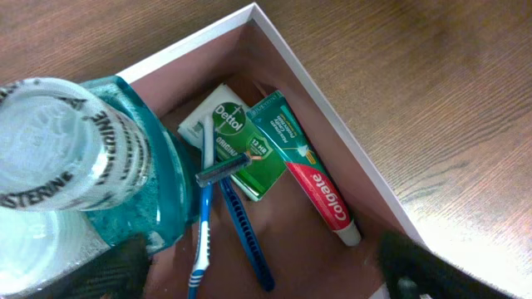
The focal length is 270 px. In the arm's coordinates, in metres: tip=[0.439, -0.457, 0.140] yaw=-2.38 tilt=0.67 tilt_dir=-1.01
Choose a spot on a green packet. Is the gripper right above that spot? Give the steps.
Green packet: at (241, 138)
Where the gripper would land: (241, 222)
Gap right in the picture ≈ -0.003 m
Gap up in the picture ≈ 0.066 m
Picture right, in the arm's axes = (cos(yaw), sin(yaw)) = (cos(-2.38), sin(-2.38)) = (-0.724, -0.690)
Picture up, in the arm's axes = (-sin(yaw), cos(yaw)) = (0.690, -0.724)
Move = gap right × picture right + gap up × picture up = -0.003 × (-0.724, -0.690) + 0.066 × (0.690, -0.724) = (0.048, -0.046) m
Target = tip + move = (0.439, -0.457) + (0.048, -0.046) = (0.487, -0.503) m
Length of the move = √(0.048² + (-0.046)²) = 0.066 m
Lined up (within 0.02 m)? 0.066 ≥ 0.02, so no
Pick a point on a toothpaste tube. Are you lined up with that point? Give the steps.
Toothpaste tube: at (270, 115)
Where the gripper would land: (241, 222)
Gap right in the picture ≈ 0.018 m
Gap up in the picture ≈ 0.081 m
Picture right, in the arm's axes = (cos(yaw), sin(yaw)) = (cos(-2.38), sin(-2.38)) = (-0.724, -0.690)
Picture up, in the arm's axes = (-sin(yaw), cos(yaw)) = (0.690, -0.724)
Move = gap right × picture right + gap up × picture up = 0.018 × (-0.724, -0.690) + 0.081 × (0.690, -0.724) = (0.043, -0.071) m
Target = tip + move = (0.439, -0.457) + (0.043, -0.071) = (0.482, -0.528) m
Length of the move = √(0.043² + (-0.071)²) = 0.083 m
Lined up (within 0.02 m)? 0.083 ≥ 0.02, so no
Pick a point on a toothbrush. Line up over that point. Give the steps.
Toothbrush: at (208, 154)
Where the gripper would land: (241, 222)
Gap right in the picture ≈ -0.027 m
Gap up in the picture ≈ 0.051 m
Picture right, in the arm's axes = (cos(yaw), sin(yaw)) = (cos(-2.38), sin(-2.38)) = (-0.724, -0.690)
Picture up, in the arm's axes = (-sin(yaw), cos(yaw)) = (0.690, -0.724)
Move = gap right × picture right + gap up × picture up = -0.027 × (-0.724, -0.690) + 0.051 × (0.690, -0.724) = (0.055, -0.018) m
Target = tip + move = (0.439, -0.457) + (0.055, -0.018) = (0.494, -0.475) m
Length of the move = √(0.055² + (-0.018)²) = 0.058 m
Lined up before the move (within 0.02 m)? 0.058 ≥ 0.02, so no
